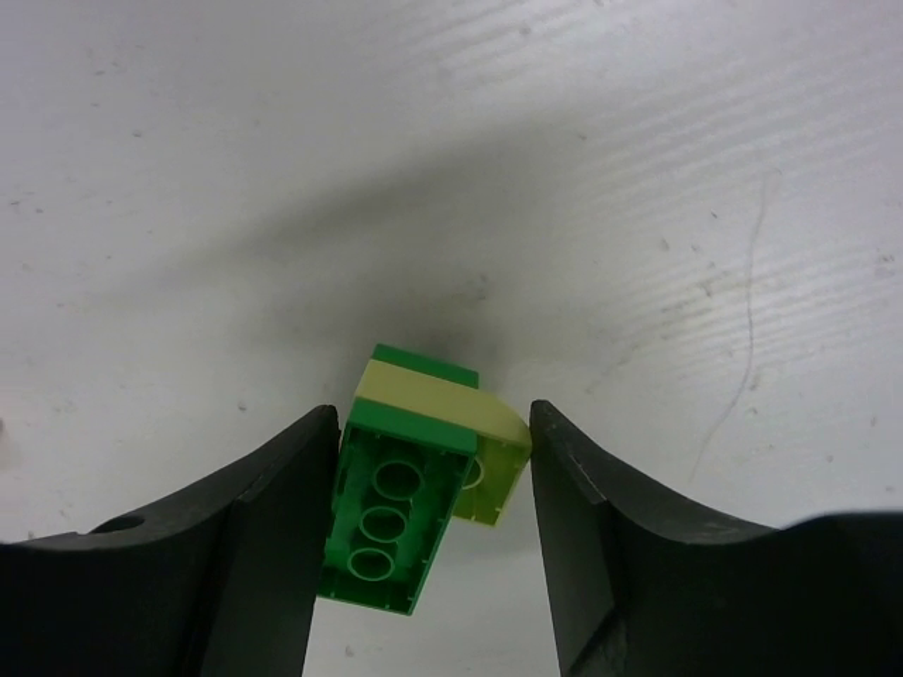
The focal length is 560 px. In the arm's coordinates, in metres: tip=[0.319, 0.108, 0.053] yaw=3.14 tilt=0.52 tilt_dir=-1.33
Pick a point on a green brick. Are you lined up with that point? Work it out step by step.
Green brick: at (405, 461)
Spot straight below the gripper: (434, 414)
Offset right in the picture ≈ -0.002 m
Offset up in the picture ≈ 0.002 m
Picture right, in the arm's axes = (cos(yaw), sin(yaw)) = (cos(3.14), sin(3.14)) = (-1.000, 0.002)
Picture up, in the arm's axes = (-sin(yaw), cos(yaw)) = (-0.002, -1.000)
Move = offset right · picture right + offset up · picture up = -0.002 · (-1.000, 0.002) + 0.002 · (-0.002, -1.000) = (0.002, -0.002) m
Goal = tip + move = (0.319, 0.108) + (0.002, -0.002) = (0.321, 0.106) m
Length of the move = √(0.002² + (-0.002)²) = 0.003 m
Lined up (within 0.02 m)? 0.003 < 0.02, so yes
